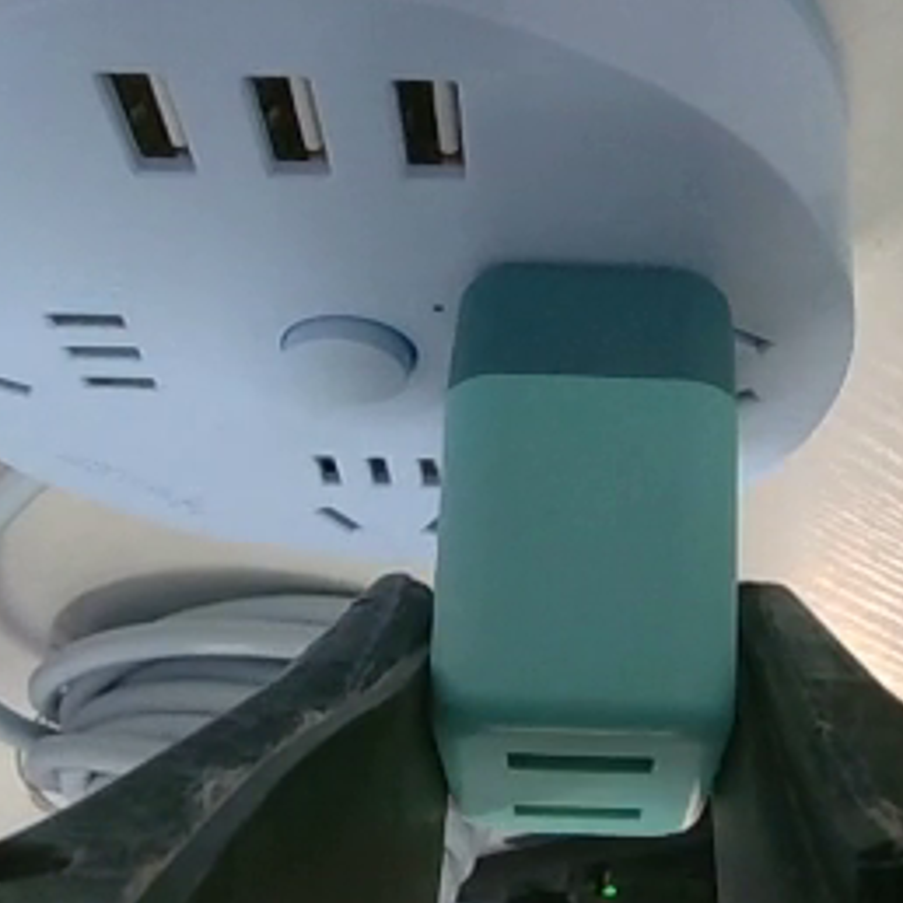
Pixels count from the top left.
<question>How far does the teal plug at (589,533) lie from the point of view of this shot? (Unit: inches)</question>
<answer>About 4.6 in.</answer>
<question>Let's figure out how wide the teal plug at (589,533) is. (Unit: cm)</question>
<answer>Somewhere near 2.5 cm.</answer>
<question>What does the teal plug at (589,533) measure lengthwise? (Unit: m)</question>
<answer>That's around 0.053 m.</answer>
